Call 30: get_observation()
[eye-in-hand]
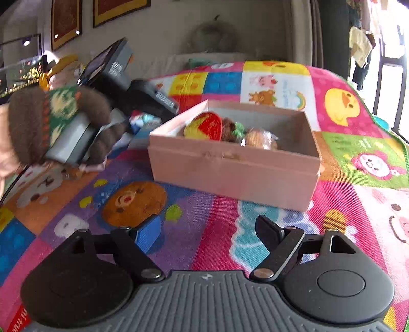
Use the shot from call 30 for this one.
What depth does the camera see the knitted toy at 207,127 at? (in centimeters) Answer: 25.7 cm.
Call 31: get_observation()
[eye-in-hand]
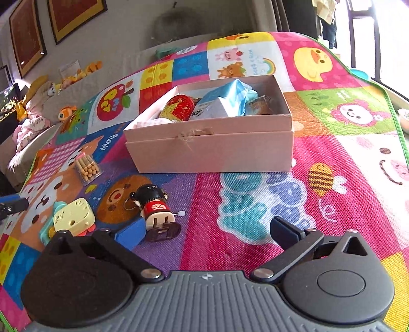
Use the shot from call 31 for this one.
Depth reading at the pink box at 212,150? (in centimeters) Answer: 20.3 cm.
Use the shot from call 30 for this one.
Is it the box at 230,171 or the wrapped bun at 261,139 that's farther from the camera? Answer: The wrapped bun.
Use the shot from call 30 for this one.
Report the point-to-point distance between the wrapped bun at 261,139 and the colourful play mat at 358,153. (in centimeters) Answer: 24.2 cm.
